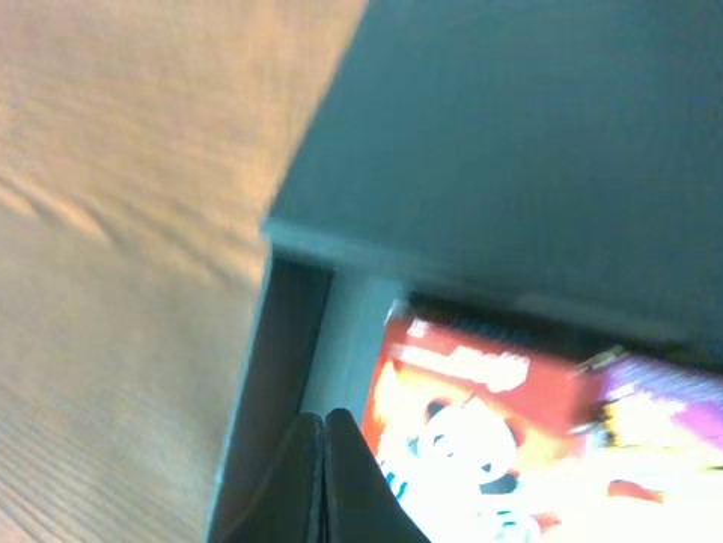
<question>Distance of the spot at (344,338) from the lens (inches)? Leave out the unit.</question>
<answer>9.1</answer>
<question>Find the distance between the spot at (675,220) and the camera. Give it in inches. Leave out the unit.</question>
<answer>5.6</answer>
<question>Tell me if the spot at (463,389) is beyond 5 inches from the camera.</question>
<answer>Yes.</answer>
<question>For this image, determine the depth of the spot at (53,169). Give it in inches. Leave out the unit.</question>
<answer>10.9</answer>
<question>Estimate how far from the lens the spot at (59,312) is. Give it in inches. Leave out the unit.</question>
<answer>10.6</answer>
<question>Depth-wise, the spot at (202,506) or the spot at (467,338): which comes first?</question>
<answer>spot at (467,338)</answer>
